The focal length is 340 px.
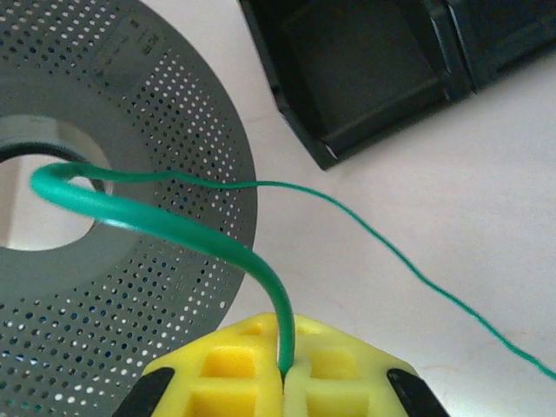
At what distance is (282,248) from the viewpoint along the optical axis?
32.4cm

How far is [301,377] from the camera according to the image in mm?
61

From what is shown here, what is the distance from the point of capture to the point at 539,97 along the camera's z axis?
239 millimetres

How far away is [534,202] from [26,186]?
67.0cm

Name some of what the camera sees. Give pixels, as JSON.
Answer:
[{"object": "green cable", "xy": [174, 228]}]

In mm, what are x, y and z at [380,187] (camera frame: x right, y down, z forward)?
(88, -18, 286)

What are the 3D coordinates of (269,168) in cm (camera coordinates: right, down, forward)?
(-0.6, -3.9, 33.9)

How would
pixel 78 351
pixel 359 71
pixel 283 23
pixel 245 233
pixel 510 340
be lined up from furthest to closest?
pixel 283 23 > pixel 359 71 > pixel 510 340 > pixel 245 233 > pixel 78 351

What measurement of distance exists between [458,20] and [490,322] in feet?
0.665

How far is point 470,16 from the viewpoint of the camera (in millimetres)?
203

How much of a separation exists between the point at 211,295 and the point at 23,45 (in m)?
0.129

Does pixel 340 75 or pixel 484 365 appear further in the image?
pixel 340 75

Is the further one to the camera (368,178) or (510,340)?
(368,178)

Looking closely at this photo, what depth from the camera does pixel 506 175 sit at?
0.244m

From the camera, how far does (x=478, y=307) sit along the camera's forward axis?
24.5 centimetres

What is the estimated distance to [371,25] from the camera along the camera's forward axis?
0.299m

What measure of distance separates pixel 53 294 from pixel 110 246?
0.028 m

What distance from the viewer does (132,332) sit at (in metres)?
0.146
